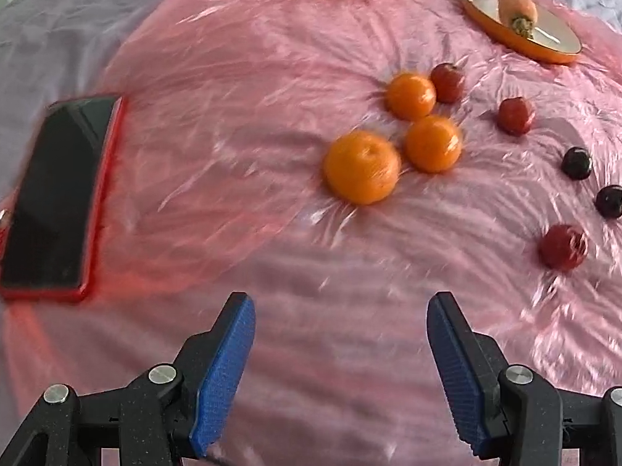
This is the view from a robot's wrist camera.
Query: To centre the carrot by trimming the frame, which side should I trim, right or left?
Result: Left.
Query: Where would the phone land, bottom or top, once the image is given a quarter-turn counterclockwise?
Result: Bottom.
Query: Using only one horizontal arrow key, which one, right or left, walks a crosshair from the carrot onto the orange located at (361, 169)?
Result: Left.
Query: From the viewpoint of someone looking back toward the camera, is the orange located at (361, 169) right of the phone?
Result: No.
